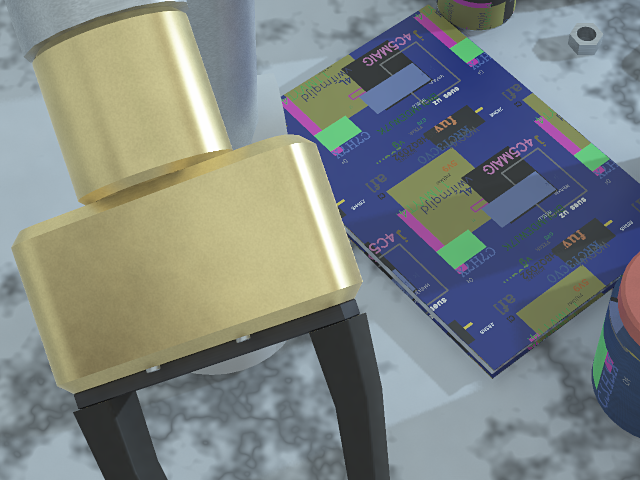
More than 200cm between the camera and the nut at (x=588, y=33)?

No

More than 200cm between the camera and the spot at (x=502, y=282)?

No

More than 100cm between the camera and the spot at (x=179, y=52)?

No

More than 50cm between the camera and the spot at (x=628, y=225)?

Yes

